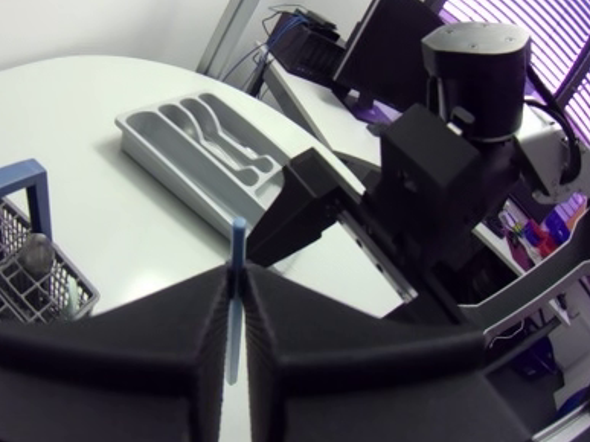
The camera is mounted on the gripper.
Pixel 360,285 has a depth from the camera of 63 centimetres.
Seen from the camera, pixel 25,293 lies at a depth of 19 centimetres.
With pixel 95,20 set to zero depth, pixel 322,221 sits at -43 centimetres.
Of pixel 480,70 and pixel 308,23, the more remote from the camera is pixel 308,23.
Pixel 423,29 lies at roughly 113 centimetres from the camera.
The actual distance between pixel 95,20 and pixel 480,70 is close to 86 centimetres.
